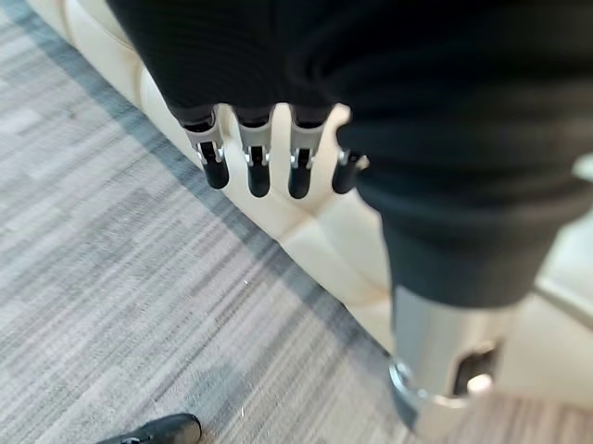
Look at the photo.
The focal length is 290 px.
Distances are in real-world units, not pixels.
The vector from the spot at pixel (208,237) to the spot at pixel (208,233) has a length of 1 centimetre.
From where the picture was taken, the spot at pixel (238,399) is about 56 centimetres away.
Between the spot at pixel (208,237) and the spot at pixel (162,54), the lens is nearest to the spot at pixel (162,54).
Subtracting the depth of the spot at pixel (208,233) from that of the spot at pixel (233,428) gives -10 centimetres.
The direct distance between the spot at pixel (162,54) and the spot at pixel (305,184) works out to 12 centimetres.
